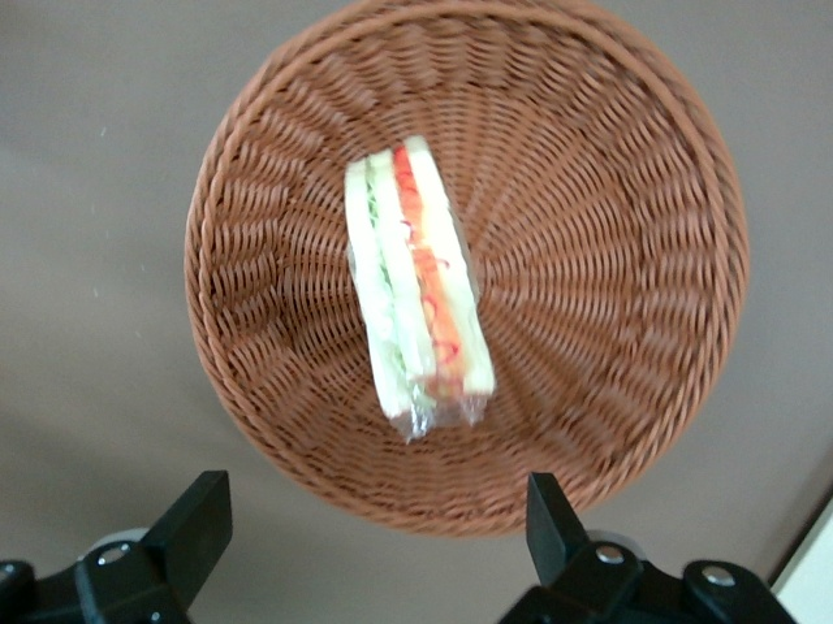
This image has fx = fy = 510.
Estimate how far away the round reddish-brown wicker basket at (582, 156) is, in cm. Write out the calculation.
Physical size ≈ 28.9 cm
Edges: (185, 267), (746, 267)
Size in the image = 746 - 185 = 561 px
Depth = focal length · physical size / size in the image = 510 · 28.9 / 561 = 26.3 cm
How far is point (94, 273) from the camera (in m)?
0.319
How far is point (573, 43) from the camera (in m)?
0.243
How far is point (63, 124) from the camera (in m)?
0.302
